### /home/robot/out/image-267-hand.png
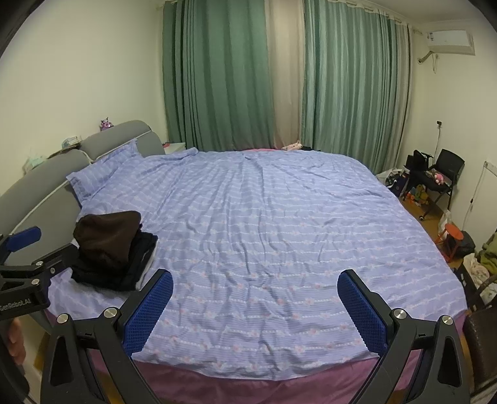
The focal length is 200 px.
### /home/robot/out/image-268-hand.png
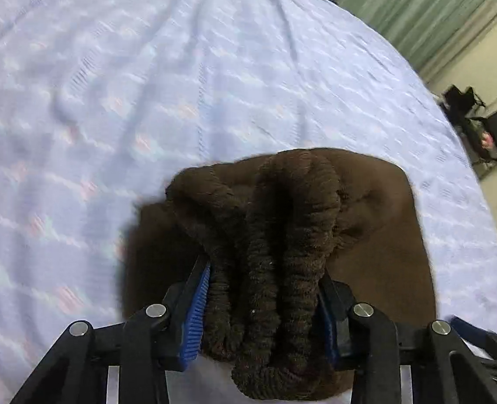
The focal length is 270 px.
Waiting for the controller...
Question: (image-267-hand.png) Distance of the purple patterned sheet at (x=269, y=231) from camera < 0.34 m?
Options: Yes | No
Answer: No

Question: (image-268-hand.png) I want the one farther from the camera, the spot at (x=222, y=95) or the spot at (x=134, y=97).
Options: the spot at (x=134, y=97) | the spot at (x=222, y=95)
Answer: the spot at (x=222, y=95)

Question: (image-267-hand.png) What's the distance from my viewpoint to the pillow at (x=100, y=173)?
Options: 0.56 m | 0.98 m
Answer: 0.98 m

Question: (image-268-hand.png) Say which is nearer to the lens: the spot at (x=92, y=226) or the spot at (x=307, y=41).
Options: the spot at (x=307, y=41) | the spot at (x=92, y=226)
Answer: the spot at (x=92, y=226)

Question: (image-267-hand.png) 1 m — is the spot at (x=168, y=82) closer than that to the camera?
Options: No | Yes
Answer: No

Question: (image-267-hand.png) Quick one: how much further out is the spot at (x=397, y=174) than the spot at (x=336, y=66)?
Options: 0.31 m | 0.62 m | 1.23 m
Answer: 0.31 m

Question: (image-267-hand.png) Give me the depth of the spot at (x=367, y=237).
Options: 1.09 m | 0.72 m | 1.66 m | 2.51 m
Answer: 0.72 m

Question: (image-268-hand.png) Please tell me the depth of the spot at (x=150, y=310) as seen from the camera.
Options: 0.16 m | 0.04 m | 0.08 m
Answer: 0.08 m

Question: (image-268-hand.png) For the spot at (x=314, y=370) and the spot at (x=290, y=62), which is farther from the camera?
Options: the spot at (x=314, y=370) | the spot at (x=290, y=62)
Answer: the spot at (x=290, y=62)

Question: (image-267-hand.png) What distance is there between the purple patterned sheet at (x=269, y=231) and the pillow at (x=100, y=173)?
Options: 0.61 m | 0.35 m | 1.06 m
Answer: 1.06 m

